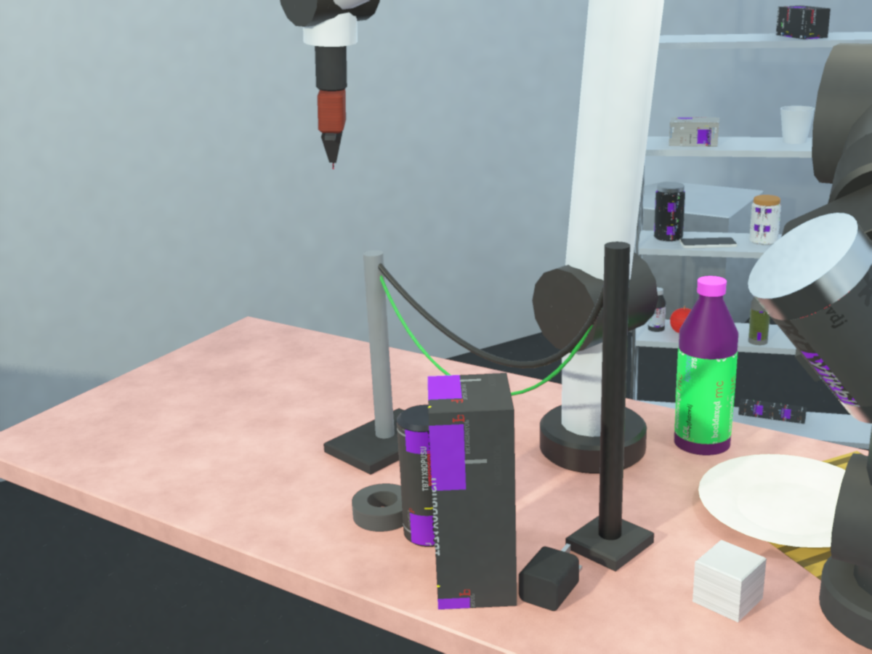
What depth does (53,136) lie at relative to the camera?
2675mm

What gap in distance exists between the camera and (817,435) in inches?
114.04

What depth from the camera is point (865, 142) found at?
592mm

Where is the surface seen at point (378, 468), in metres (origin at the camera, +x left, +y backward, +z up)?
(0.064, -1.137, -0.159)

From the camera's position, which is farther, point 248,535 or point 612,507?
point 248,535

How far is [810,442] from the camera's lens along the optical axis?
1160 millimetres

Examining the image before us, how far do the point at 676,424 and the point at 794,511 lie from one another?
0.178 metres

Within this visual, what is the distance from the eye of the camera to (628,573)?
0.942m

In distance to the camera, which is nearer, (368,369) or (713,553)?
(713,553)

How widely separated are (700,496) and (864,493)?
0.762 ft

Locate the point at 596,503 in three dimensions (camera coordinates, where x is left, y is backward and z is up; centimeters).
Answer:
(-16.8, -105.7, -18.5)

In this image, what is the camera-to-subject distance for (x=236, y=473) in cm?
114.9

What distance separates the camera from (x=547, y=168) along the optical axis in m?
3.553

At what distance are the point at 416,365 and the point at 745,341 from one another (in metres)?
1.704

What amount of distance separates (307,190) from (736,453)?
7.097 feet

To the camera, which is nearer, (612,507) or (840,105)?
(840,105)

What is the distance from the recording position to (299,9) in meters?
1.296
